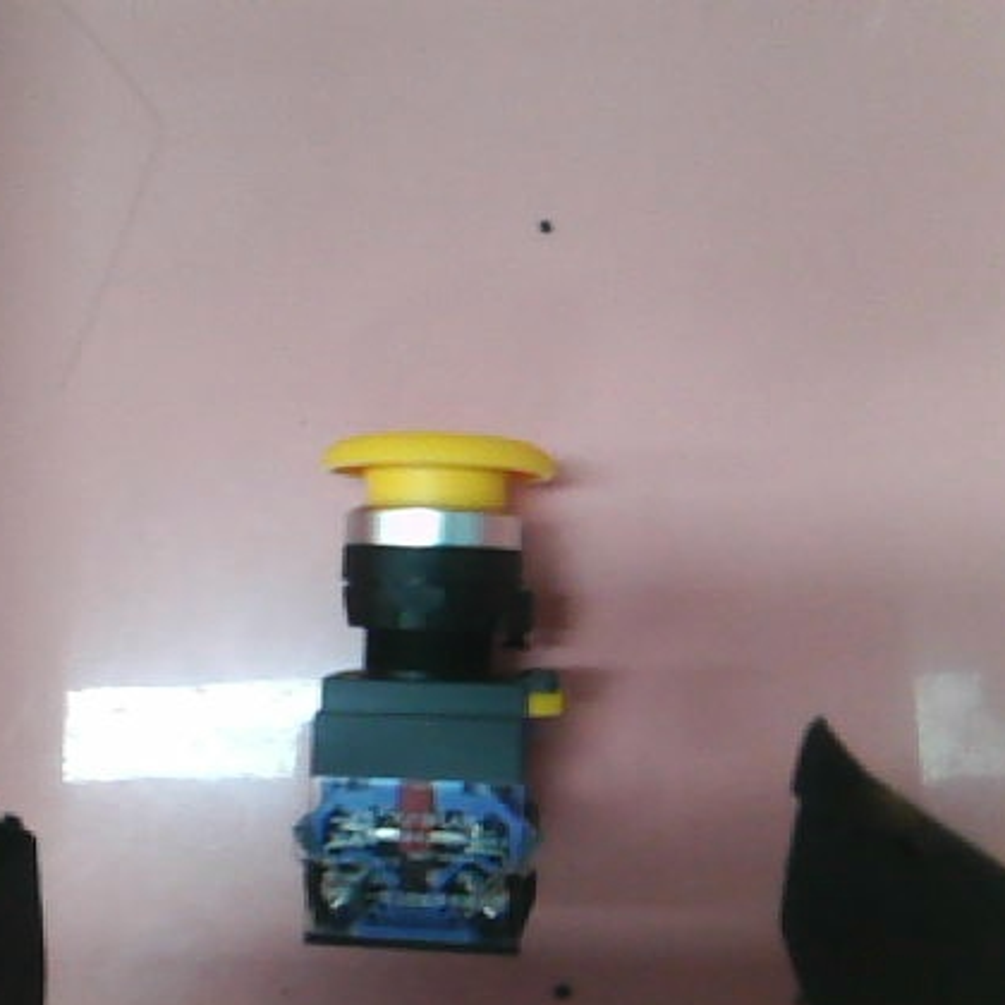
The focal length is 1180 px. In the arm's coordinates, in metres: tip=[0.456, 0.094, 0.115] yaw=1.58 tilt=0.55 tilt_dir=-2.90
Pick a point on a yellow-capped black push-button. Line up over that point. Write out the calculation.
Yellow-capped black push-button: pixel (424, 695)
Spot straight below the gripper: (464, 829)
Offset right in the picture: about -0.005 m
Offset up in the picture: about 0.020 m
Picture right, in the arm's axes = (cos(yaw), sin(yaw)) = (cos(1.58), sin(1.58)) = (-0.009, 1.000)
Picture up, in the arm's axes = (-sin(yaw), cos(yaw)) = (-1.000, -0.009)
Move = offset right * picture right + offset up * picture up = -0.005 * (-0.009, 1.000) + 0.020 * (-1.000, -0.009) = (-0.020, -0.005) m
Target = tip + move = (0.456, 0.094) + (-0.020, -0.005) = (0.436, 0.089) m
Length of the move = sqrt((-0.020)^2 + (-0.005)^2) = 0.021 m
Lined up before moving (within 0.02 m)? 0.021 >= 0.02, so no
